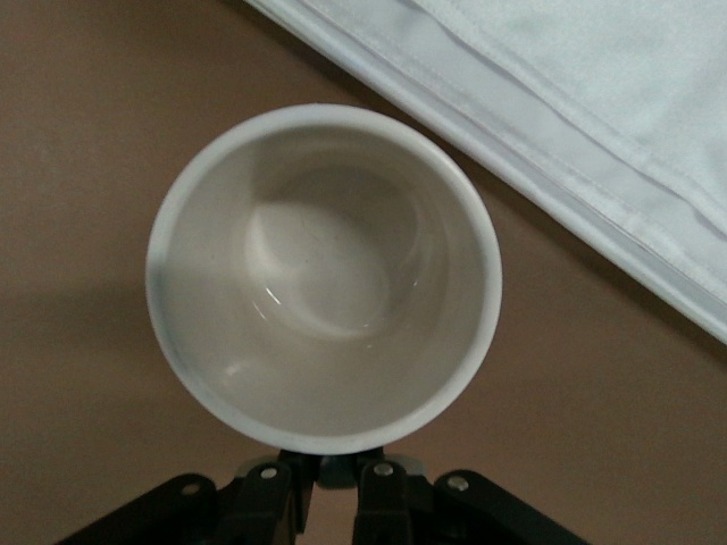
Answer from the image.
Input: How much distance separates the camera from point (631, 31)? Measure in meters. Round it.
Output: 0.19 m.
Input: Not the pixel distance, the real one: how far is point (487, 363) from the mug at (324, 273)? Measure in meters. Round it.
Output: 0.10 m.
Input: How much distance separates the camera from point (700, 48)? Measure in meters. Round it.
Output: 0.19 m.
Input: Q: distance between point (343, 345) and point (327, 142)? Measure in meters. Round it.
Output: 0.08 m.
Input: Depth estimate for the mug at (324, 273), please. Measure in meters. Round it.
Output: 0.18 m.
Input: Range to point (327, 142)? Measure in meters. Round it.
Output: 0.13 m.
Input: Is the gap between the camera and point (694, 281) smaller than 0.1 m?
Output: No.
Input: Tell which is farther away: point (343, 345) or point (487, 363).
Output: Point (487, 363).
